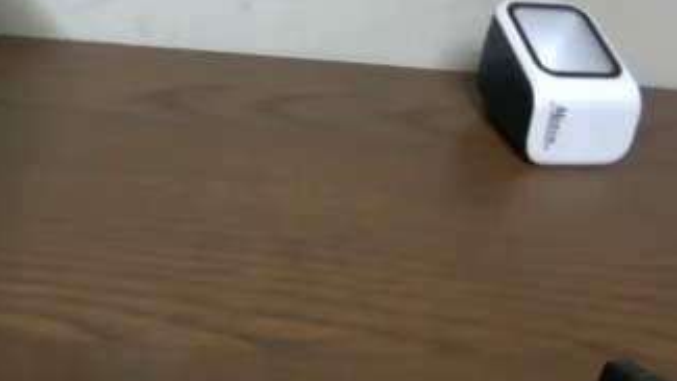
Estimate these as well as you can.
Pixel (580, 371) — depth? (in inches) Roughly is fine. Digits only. 14
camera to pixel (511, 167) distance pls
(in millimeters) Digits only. 513
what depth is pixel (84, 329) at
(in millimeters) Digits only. 316
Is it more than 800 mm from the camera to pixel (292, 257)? Nope
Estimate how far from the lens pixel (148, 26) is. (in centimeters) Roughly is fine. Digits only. 59
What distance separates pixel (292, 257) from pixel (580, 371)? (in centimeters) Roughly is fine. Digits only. 16
